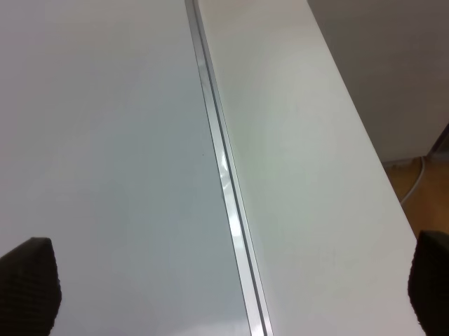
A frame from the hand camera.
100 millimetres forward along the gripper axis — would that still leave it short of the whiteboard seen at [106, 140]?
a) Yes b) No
a
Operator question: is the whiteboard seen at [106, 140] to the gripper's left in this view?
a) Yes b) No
a
